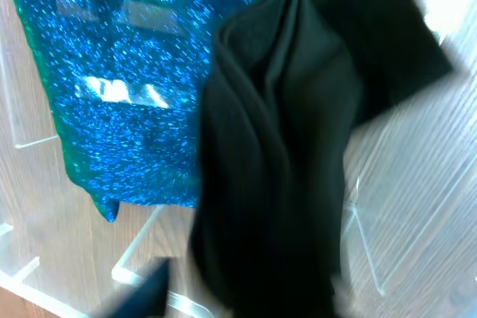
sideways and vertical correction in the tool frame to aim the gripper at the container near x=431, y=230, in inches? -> 6.4 inches right, then 3.0 inches down
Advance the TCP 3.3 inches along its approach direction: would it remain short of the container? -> yes
